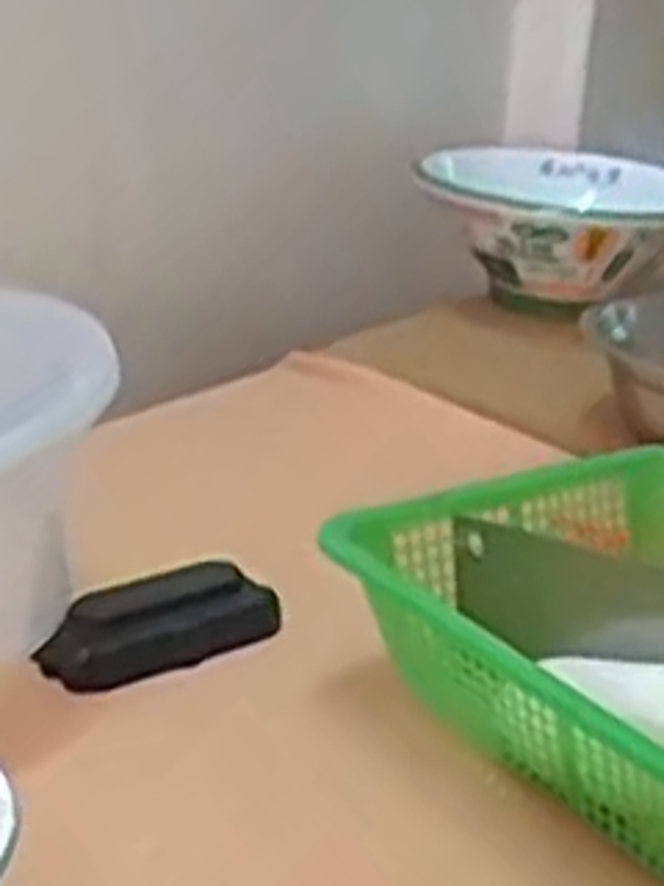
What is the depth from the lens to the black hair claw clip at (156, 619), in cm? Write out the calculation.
Edge pixels: (33, 662), (273, 590)
Actual span parallel to the image plane ~ 11.1 cm
Apparent span = sqrt((273 - 33)**2 + (662 - 590)**2) = 251 px
Focal length ~ 1580 px
Distance = focal length * actual span / apparent span = 1580 * 11.1 / 251 = 69.9 cm
